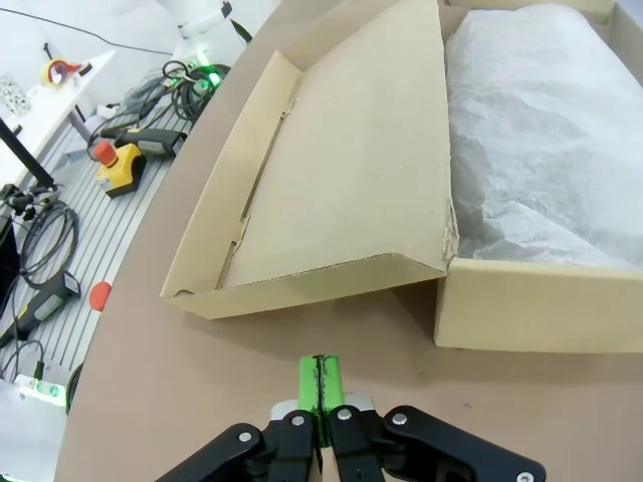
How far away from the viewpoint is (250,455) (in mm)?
82

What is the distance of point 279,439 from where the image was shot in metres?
0.086

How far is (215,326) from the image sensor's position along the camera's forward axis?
0.279 metres

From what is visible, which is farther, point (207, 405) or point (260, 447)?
point (207, 405)

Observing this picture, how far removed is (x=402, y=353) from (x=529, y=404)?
8.6 centimetres

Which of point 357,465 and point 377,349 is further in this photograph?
point 377,349

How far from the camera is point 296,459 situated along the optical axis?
3.11 inches

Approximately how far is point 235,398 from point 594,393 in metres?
0.236

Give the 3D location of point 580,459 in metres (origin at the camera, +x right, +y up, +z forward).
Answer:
(0.151, -0.116, 0.141)

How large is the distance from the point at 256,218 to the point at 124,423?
0.212 m

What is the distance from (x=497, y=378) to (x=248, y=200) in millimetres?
227

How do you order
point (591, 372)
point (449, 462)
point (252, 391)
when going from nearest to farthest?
point (449, 462), point (591, 372), point (252, 391)

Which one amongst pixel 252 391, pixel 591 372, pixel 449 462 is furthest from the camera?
pixel 252 391

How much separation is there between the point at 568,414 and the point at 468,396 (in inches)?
2.50

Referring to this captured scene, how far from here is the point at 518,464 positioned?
6.4 centimetres

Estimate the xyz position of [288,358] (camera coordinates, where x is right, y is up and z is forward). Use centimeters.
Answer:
(-1.6, -7.3, 24.4)

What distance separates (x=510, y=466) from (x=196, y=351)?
25.2 centimetres

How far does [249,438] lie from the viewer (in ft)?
0.278

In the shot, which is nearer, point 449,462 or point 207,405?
point 449,462

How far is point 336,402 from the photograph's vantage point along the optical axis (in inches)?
3.98

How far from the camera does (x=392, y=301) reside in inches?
9.24

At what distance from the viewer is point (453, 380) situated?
197mm

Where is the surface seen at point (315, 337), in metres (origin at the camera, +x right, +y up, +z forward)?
(0.003, -0.058, 0.244)
